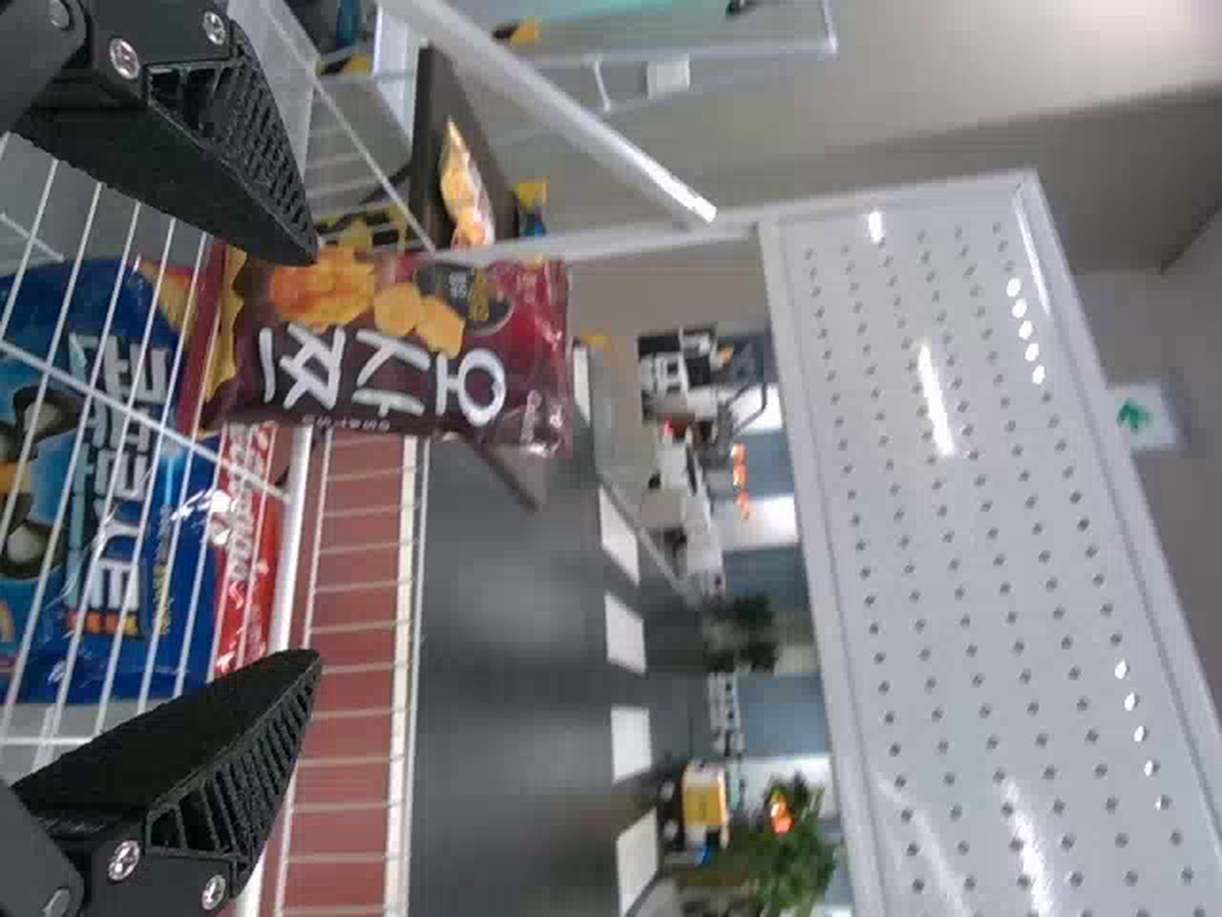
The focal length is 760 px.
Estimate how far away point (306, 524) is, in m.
0.535
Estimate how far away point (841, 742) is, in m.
0.407
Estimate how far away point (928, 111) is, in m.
1.890
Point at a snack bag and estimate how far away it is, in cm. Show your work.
Location: (413, 344)
Endpoints: (220, 334), (566, 358)
Size in the image = √((566 − 220)² + (358 − 334)²) = 347 px
Physical size ≈ 22.5 cm
Depth = focal length × physical size ÷ size in the image = 760 × 22.5 ÷ 347 = 49.3 cm
